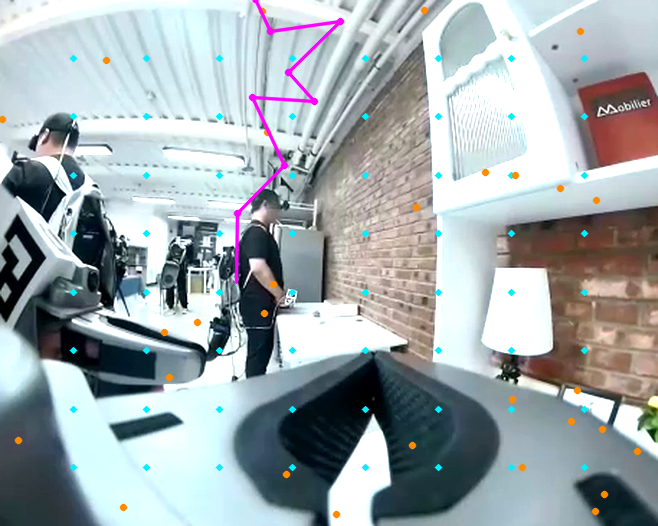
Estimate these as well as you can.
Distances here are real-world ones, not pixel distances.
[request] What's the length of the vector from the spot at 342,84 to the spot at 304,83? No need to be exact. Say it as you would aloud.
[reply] Four hundred sixty-nine millimetres.
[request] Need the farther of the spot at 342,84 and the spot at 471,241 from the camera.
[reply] The spot at 342,84.
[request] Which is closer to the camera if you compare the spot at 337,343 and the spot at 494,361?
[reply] The spot at 494,361.
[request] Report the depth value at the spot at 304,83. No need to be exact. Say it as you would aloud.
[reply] One thousand eight hundred seventy-six millimetres.
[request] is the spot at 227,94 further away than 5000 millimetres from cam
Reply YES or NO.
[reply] NO.
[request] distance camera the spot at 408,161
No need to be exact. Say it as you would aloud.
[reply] One thousand eighty-five millimetres.
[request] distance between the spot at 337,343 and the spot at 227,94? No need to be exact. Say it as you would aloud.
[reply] Two thousand eight hundred thirty-five millimetres.
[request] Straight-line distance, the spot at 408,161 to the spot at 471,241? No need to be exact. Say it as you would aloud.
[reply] Seven hundred ninety-eight millimetres.
